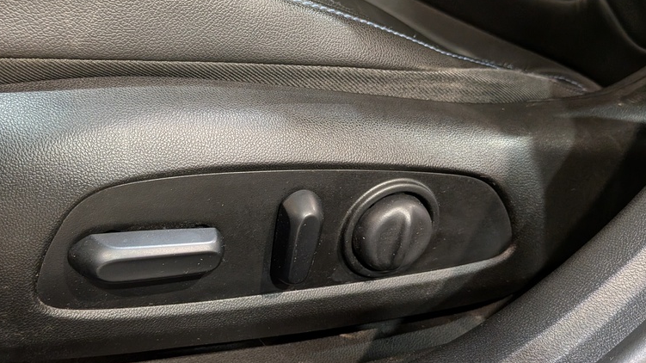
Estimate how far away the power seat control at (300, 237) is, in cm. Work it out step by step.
Endpoints: (306, 189), (287, 285)
Real span ≈ 5.2 cm
Apparent span = √((306 - 287)² + (285 - 189)²) = 98 px
Focal length ≈ 610 px
Depth = focal length · real span / apparent span = 610 · 5.2 / 98 = 32.4 cm
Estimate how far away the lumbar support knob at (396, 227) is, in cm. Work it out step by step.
Endpoints: (352, 234), (432, 233)
Real span ≈ 4.6 cm
Apparent span = √((432 - 352)² + (234 - 233)²) = 80 px
Depth = focal length · real span / apparent span = 610 · 4.6 / 80 = 35.1 cm
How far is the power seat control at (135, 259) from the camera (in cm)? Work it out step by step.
Endpoints: (69, 262), (222, 249)
Real span ≈ 7.6 cm
Apparent span = √((222 - 69)² + (262 - 249)²) = 154 px
Depth = focal length · real span / apparent span = 610 · 7.6 / 154 = 30.1 cm
